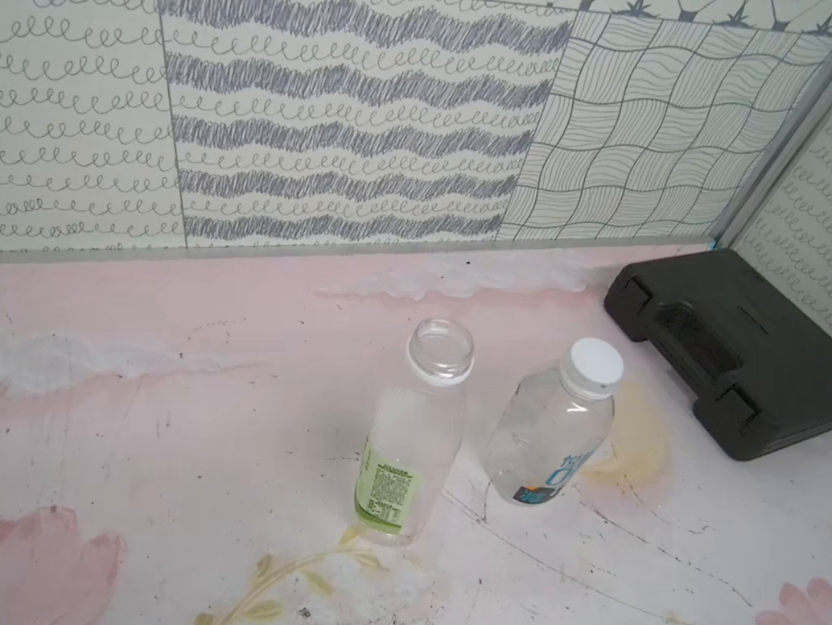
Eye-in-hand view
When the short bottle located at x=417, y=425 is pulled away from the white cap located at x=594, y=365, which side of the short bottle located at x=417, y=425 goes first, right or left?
Left.
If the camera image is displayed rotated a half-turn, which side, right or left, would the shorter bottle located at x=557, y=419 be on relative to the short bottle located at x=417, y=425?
Left.
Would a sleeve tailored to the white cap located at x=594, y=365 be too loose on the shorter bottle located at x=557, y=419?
No.
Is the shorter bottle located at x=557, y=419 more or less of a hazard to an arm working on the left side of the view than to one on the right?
Less.
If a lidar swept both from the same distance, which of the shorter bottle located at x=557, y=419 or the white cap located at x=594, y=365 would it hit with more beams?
The shorter bottle.
